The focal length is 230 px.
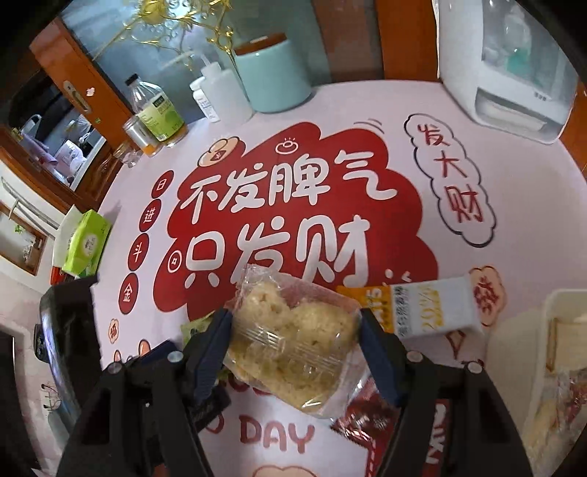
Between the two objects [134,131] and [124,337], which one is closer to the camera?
[124,337]

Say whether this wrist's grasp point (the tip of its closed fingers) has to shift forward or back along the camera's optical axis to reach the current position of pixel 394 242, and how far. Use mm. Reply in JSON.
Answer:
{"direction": "forward", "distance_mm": 64}

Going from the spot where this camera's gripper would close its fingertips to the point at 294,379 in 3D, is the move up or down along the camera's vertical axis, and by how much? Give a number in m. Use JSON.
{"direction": "down", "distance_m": 0.028}

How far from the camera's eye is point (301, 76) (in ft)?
0.947

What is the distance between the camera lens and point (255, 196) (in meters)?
0.261

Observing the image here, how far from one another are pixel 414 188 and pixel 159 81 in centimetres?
56.3

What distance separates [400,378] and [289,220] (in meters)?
0.192

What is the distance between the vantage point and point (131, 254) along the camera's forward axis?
29.5cm

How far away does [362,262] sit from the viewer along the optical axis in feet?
0.638

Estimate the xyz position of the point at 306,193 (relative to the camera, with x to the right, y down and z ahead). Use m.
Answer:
(0.014, -0.065, 0.242)

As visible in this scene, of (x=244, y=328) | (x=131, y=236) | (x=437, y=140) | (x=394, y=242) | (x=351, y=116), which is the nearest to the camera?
(x=244, y=328)

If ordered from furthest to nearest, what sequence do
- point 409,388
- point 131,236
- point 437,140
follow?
point 131,236, point 437,140, point 409,388

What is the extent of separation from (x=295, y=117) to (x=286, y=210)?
0.610 ft

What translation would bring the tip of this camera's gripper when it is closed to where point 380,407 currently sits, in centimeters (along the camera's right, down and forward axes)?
(6.4, 8.0, 0.2)

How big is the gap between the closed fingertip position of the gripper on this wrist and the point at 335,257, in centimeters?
8.9

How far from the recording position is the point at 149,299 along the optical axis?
24.5 cm

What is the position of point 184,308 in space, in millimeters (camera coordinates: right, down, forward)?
(-123, 62, 225)

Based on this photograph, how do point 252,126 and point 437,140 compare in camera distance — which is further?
point 252,126

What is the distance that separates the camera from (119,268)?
291 mm

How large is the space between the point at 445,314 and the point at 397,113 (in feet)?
0.946

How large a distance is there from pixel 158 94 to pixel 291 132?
30.7cm

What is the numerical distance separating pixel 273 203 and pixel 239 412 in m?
0.223

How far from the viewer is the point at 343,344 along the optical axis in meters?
0.102

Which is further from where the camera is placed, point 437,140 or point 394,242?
point 437,140

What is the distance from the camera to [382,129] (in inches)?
10.09

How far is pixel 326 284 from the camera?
195 mm

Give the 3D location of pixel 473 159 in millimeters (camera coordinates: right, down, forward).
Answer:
(232, -121, 201)
